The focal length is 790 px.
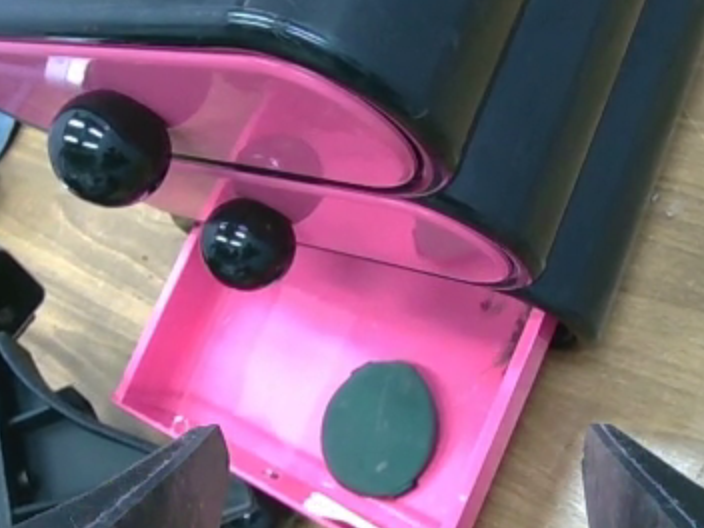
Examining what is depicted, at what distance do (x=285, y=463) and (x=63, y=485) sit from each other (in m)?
0.083

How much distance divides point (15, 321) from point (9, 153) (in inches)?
9.18

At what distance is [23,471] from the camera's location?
0.291m

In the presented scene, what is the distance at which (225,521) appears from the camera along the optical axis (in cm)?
28.6

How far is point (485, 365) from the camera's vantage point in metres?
0.288

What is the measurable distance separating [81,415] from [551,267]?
0.182m

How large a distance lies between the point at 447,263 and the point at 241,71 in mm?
91

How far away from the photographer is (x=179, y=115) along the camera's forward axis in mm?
211

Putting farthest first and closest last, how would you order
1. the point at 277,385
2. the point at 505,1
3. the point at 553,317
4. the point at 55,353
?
the point at 55,353 > the point at 277,385 > the point at 553,317 > the point at 505,1

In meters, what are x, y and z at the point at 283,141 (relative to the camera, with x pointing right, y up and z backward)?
(-0.016, 0.029, -0.196)

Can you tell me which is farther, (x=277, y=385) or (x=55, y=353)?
(x=55, y=353)

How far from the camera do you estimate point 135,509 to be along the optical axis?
0.346 feet

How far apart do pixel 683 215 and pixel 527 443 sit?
10.4cm

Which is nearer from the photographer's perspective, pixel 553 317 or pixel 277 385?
pixel 553 317

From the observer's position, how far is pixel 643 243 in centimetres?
29.1

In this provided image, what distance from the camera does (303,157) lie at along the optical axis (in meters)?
0.201

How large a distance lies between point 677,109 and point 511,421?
0.125 metres

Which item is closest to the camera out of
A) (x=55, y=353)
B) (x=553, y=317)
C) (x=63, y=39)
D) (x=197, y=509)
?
(x=197, y=509)

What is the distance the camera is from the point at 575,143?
0.217 m

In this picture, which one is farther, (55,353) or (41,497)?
(55,353)

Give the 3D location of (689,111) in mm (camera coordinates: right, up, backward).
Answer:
(133, 61, -304)

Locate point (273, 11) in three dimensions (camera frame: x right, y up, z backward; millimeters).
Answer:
(-14, 47, -156)

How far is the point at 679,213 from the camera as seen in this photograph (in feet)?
0.945
